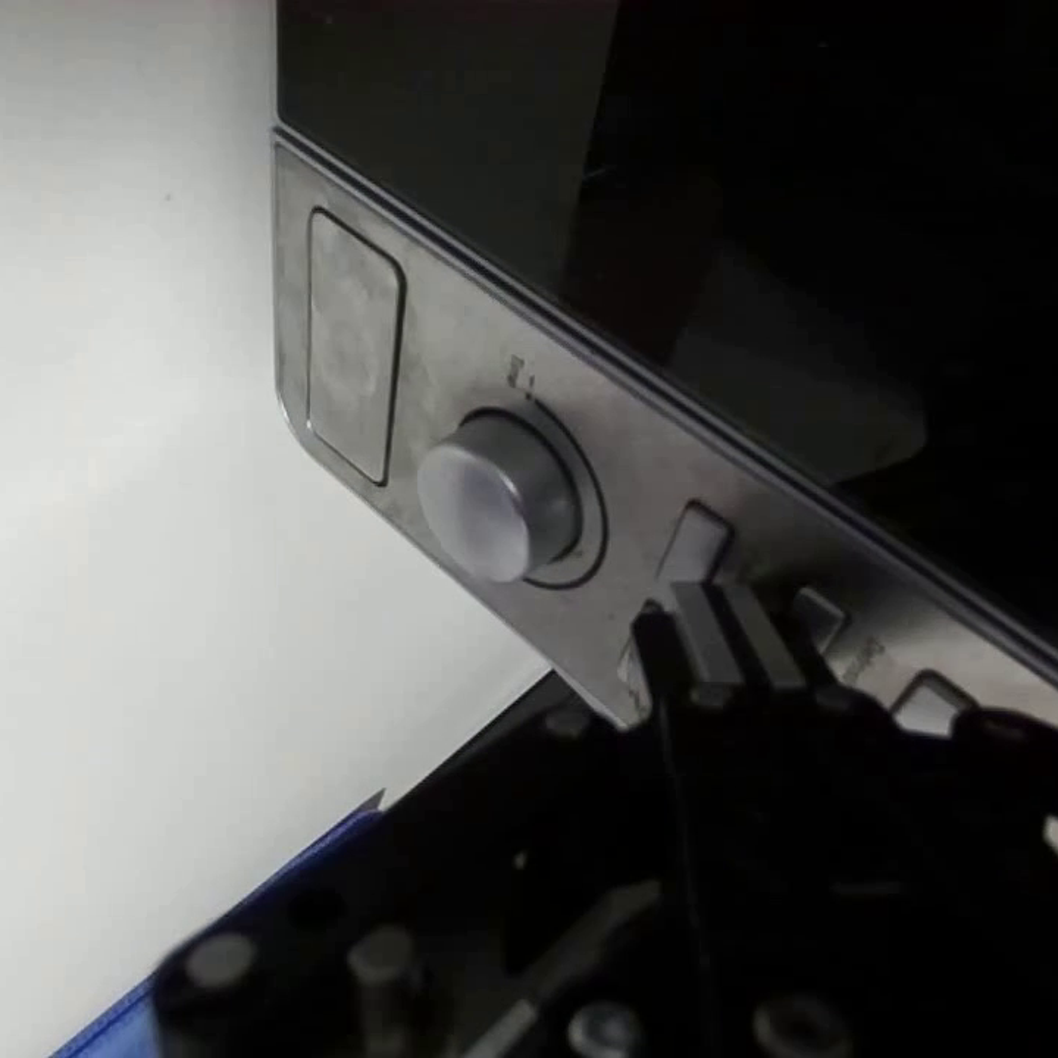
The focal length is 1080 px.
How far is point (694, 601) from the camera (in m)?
0.16
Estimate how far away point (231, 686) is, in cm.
36.5
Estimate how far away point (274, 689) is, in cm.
39.0
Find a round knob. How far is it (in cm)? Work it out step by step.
Position in the image: (498, 497)
Opposite edges: (459, 429), (536, 568)
Apparent size = √((536 - 459)² + (568 - 429)²) = 159 px
True size ≈ 3.0 cm
Depth = focal length × true size / apparent size = 1080 × 3.0 / 159 = 20.4 cm
